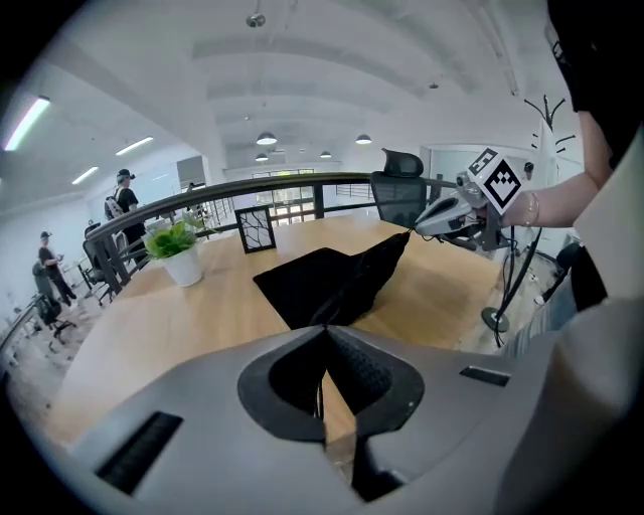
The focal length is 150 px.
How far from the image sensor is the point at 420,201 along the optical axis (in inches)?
35.57

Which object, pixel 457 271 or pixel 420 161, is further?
pixel 420 161

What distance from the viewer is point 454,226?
199mm

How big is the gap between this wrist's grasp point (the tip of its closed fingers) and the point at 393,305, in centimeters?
19.3

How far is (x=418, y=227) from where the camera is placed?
0.799 ft

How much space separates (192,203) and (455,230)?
1.02 meters

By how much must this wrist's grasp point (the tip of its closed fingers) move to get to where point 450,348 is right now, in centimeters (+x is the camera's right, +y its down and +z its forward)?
(17.7, 8.5, 5.0)

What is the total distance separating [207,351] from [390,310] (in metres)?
0.31

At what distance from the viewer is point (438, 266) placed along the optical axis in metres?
0.35

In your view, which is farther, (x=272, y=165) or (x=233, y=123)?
(x=272, y=165)

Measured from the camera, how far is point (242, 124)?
10.986 ft

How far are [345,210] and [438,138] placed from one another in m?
5.48

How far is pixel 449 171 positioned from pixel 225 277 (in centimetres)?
669.0

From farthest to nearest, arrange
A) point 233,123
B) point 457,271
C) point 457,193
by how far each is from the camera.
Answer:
point 233,123
point 457,271
point 457,193

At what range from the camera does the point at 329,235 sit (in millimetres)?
595

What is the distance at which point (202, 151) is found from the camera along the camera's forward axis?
9.105 ft

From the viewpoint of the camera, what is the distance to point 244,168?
200.61 inches

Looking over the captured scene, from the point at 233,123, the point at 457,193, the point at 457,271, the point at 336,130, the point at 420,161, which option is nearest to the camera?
the point at 457,193

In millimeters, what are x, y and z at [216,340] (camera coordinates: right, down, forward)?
(-173, 143, 200)

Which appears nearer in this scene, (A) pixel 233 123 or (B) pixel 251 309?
(B) pixel 251 309

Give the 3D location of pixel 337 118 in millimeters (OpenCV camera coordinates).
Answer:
(476, -4296, 3859)

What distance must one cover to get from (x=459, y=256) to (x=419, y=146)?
19.076 ft

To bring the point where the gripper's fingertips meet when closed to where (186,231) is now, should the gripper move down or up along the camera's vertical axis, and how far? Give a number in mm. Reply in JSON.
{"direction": "up", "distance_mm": 110}

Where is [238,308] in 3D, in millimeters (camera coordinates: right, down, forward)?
(-165, 108, 268)

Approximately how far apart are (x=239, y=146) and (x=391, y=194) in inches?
230.55

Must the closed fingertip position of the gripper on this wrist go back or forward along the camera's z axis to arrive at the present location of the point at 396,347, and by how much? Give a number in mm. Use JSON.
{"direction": "back", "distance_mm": 41}

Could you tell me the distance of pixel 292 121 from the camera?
12.212ft
